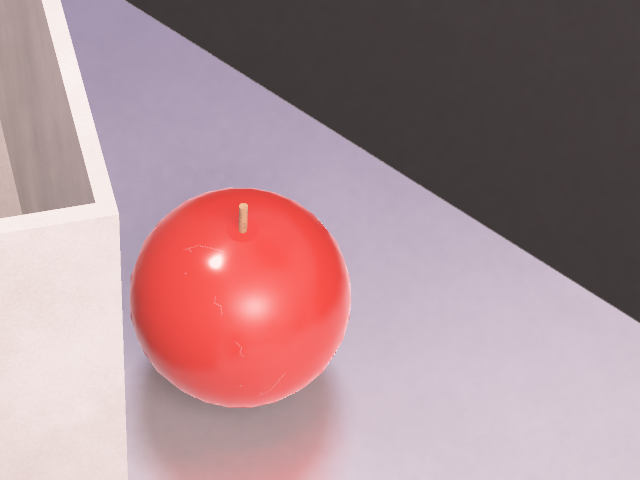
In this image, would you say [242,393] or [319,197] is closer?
[242,393]

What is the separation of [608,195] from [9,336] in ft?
2.278

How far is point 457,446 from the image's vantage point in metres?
0.625

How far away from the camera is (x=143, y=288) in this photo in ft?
1.974

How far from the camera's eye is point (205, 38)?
1292 mm

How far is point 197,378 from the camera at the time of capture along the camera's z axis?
599mm

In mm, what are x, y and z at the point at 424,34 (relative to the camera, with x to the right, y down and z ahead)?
(58, -113, 1151)

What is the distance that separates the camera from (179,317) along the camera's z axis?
1.941 feet

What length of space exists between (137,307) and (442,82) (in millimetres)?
583

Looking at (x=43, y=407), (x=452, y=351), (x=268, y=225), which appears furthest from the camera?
(x=452, y=351)

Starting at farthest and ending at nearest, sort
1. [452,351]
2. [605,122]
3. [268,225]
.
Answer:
[605,122], [452,351], [268,225]

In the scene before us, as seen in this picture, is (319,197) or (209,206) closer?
(209,206)

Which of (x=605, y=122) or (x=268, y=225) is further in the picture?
(x=605, y=122)

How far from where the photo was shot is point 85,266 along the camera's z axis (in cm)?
46.2

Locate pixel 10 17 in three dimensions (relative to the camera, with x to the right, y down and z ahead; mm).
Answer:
(-87, -63, 590)

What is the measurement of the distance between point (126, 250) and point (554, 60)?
474mm

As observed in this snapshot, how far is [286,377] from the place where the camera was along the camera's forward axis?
0.600 metres

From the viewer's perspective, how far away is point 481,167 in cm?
118.7

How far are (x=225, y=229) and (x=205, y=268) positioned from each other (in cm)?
1.4

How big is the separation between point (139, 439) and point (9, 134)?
11.4 centimetres

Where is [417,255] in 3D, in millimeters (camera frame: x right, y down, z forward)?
(31, 5, 673)

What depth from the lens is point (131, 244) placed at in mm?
670

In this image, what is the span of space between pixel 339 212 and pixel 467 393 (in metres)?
0.082
